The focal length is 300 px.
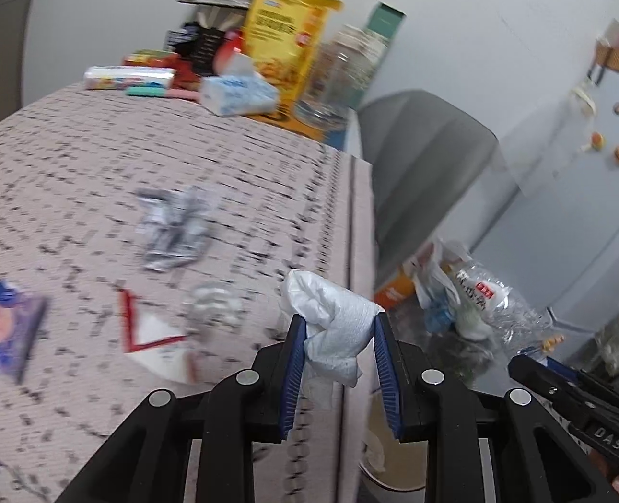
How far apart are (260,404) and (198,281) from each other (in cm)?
17.8

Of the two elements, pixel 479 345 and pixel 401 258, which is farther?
pixel 479 345

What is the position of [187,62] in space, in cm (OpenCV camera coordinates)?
(-38.5, -56.6, 70.6)

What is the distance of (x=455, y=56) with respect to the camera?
2.357ft

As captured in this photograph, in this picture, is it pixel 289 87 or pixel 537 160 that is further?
pixel 537 160

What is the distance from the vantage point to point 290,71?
0.60m

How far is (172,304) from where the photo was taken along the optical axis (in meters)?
0.21

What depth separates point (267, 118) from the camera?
0.53 m

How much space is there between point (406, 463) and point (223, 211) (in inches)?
27.57

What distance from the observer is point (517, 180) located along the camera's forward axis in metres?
0.89

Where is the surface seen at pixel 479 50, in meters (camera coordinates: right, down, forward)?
(0.542, -0.668, 0.681)

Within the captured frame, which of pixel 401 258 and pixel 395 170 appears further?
pixel 395 170

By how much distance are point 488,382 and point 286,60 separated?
1.30 metres

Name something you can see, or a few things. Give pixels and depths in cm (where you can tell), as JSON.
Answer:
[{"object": "bin", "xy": [398, 450], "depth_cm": 61.3}, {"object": "table", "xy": [75, 171]}, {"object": "tissue", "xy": [333, 325], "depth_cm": 12.5}]

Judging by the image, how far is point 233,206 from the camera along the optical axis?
0.31 metres

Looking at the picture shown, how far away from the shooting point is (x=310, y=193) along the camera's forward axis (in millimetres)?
384

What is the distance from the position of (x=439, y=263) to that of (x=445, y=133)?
521 millimetres

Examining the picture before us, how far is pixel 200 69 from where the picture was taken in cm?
67.8
